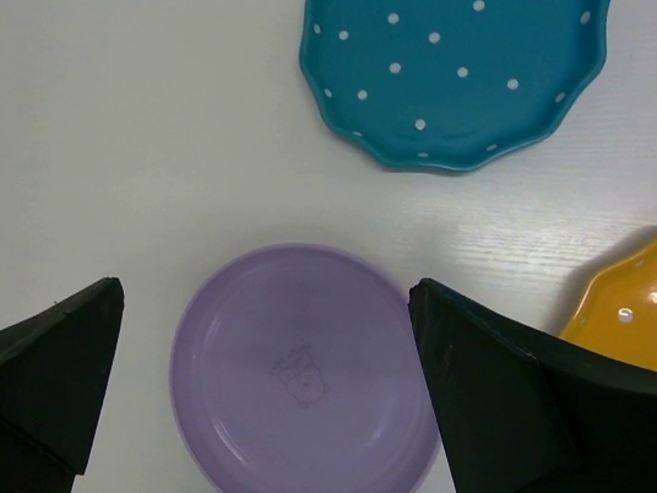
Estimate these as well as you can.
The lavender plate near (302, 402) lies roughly 0.236 m from the fingertips.
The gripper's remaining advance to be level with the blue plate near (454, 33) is 0.231 m.
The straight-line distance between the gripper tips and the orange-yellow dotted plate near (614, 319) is 0.258 m.
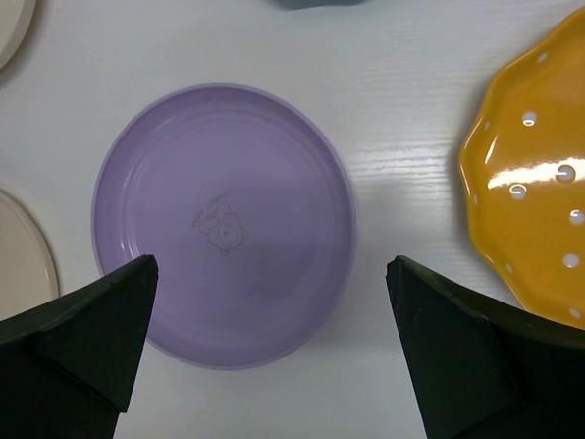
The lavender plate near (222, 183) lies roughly 0.148 m from the fingertips.
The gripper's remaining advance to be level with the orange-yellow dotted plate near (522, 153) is 0.092 m.
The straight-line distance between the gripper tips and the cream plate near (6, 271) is 0.320 m.
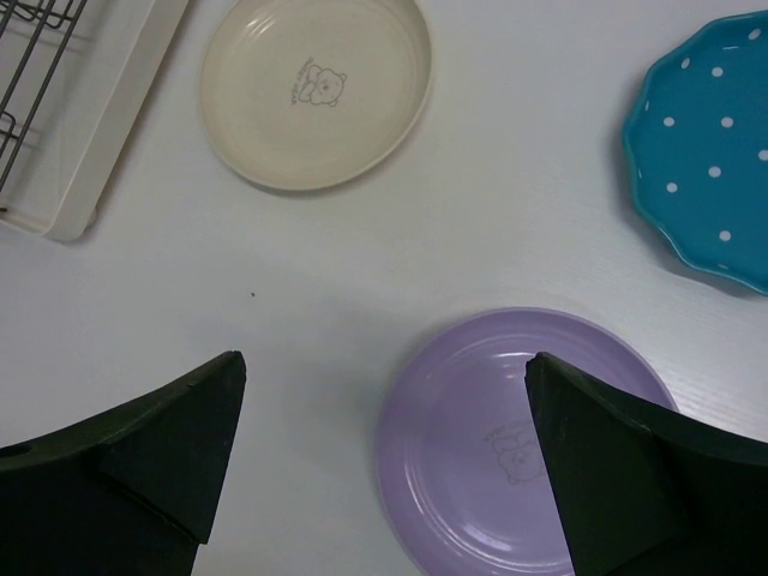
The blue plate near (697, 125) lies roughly 0.312 m from the fingertips.
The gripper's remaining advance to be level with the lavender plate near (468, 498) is 0.025 m.
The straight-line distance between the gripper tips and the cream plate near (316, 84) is 0.319 m.
